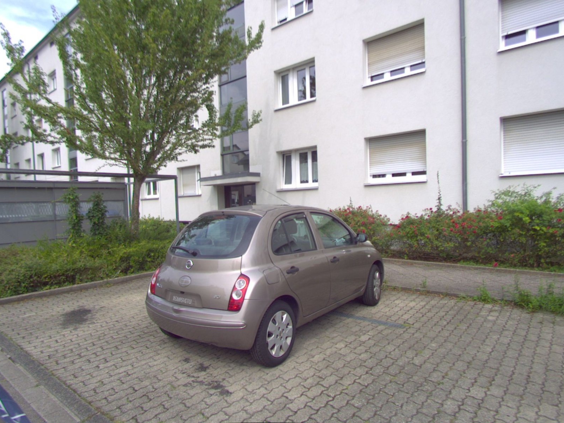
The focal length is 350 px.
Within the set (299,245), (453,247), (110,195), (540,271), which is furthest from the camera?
(110,195)

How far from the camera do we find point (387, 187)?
10.1 m

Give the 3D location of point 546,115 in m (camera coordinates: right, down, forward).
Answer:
(5.88, -2.09, 8.06)

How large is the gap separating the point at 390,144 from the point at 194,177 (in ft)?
30.0

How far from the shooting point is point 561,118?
7.90m

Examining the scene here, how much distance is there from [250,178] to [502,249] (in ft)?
26.3

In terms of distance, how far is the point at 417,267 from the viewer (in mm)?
7513

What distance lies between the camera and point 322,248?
161 inches

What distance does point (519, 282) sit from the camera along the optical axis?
588 cm

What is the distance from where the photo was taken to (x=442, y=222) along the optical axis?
782 centimetres

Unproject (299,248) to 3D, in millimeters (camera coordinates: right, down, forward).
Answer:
(193, 413, 4037)

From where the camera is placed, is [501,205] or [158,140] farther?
[158,140]

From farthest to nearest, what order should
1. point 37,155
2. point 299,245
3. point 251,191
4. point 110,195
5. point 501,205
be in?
point 37,155, point 251,191, point 110,195, point 501,205, point 299,245

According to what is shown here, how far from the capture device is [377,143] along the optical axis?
34.4ft

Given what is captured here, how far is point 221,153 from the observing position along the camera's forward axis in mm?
14435

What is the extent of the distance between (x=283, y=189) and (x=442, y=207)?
239 inches

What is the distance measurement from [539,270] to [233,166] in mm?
11527

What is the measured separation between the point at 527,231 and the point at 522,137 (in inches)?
109

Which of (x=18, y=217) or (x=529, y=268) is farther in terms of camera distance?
(x=18, y=217)

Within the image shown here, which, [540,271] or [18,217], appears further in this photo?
[18,217]

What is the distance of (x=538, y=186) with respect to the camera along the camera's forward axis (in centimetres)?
792

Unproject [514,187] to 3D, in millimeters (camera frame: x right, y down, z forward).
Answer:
(5310, -537, 8245)

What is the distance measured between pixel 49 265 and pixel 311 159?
8.17m
